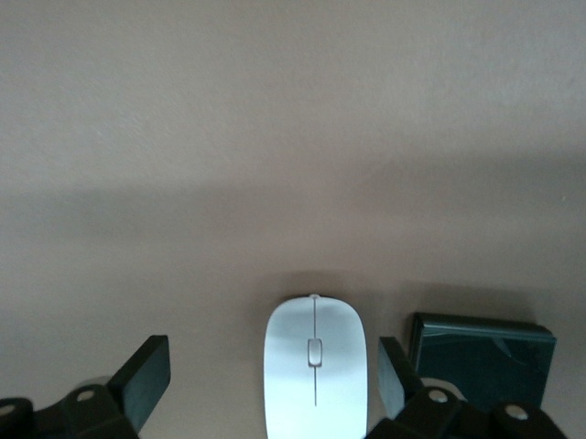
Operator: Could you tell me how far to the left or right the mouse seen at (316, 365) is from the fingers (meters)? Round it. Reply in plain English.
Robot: Just about 0.02 metres right.
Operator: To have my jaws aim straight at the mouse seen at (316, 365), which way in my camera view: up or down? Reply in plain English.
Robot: That's a move down.
